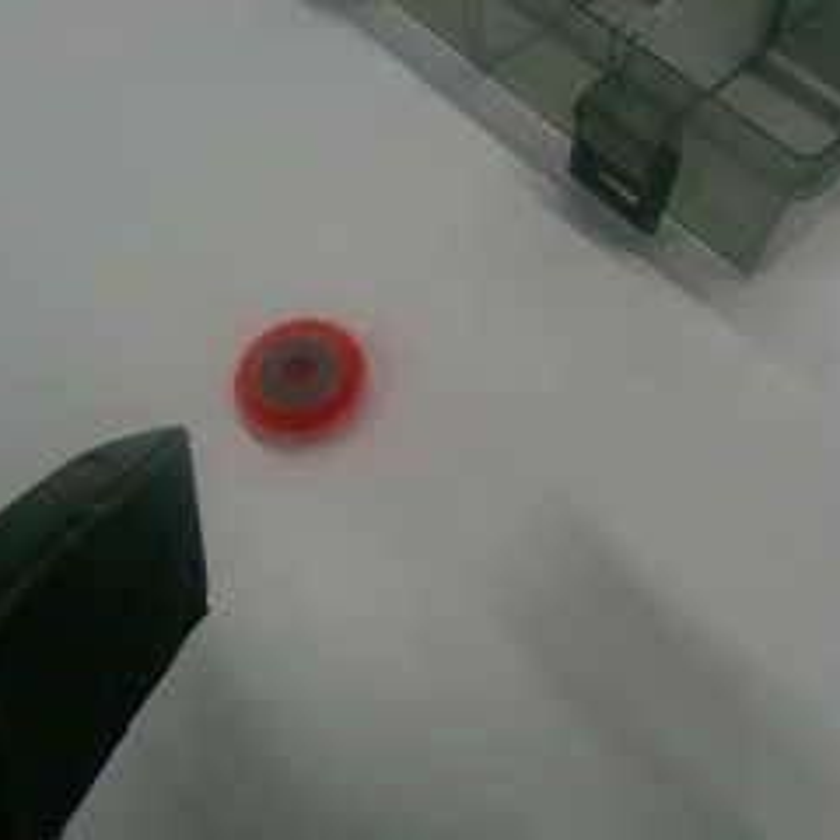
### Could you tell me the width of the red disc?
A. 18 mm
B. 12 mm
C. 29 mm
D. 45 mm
C

